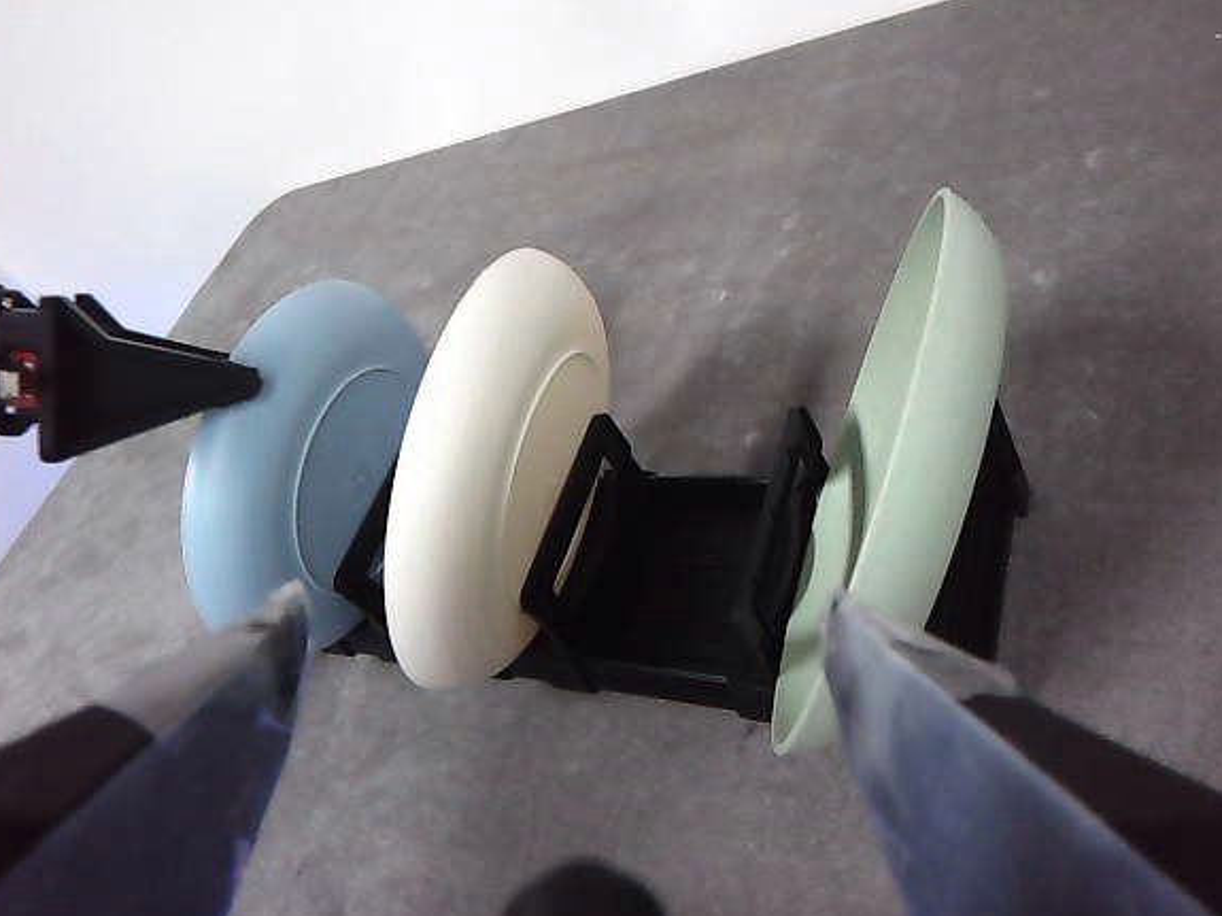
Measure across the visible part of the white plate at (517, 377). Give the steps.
True size ~ 18.4 cm
Edges: (421, 685), (557, 260)
Size in the image = sqrt((557 - 421)**2 + (685 - 260)**2) = 446 px
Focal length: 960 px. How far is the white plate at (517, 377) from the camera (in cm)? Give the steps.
Distance = focal length * true size / size in the image = 960 * 18.4 / 446 = 39.6 cm
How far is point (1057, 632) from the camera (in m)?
0.37
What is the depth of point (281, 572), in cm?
46.8
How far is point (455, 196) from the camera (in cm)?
86.6
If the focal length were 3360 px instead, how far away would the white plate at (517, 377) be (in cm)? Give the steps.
Distance = focal length * true size / size in the image = 3360 * 18.4 / 446 = 138.6 cm
